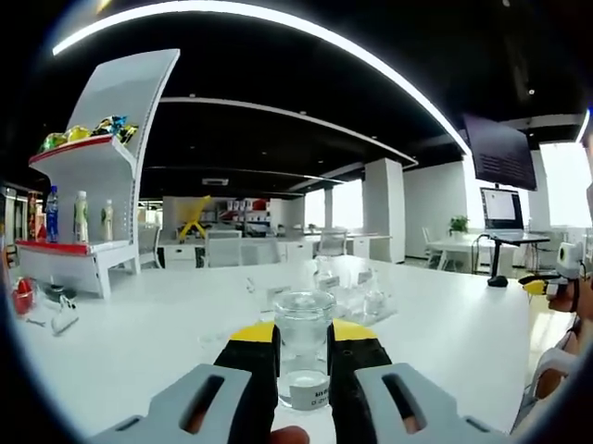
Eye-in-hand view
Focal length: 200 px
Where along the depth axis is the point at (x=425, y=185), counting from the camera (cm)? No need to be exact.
approx. 458 cm
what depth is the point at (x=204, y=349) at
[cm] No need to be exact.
approx. 28 cm
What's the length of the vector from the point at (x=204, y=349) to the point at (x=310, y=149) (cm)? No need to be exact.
approx. 449 cm
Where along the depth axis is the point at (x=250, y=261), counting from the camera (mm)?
approx. 1153 mm
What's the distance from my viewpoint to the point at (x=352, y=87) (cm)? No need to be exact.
approx. 226 cm
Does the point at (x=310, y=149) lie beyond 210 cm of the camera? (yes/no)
yes
